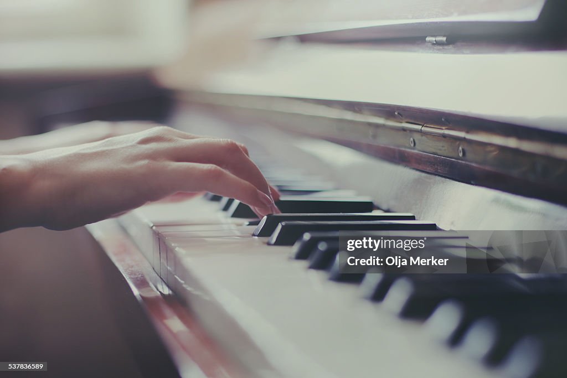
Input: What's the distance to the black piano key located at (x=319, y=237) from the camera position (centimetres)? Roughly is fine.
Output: 45 centimetres
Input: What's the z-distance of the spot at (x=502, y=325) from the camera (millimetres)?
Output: 342 millimetres
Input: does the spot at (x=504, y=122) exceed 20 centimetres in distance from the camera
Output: yes
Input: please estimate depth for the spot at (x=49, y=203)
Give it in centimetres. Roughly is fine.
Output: 54 centimetres
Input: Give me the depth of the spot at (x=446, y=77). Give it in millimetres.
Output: 516 millimetres
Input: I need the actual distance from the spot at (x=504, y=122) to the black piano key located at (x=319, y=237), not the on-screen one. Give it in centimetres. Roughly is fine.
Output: 11 centimetres
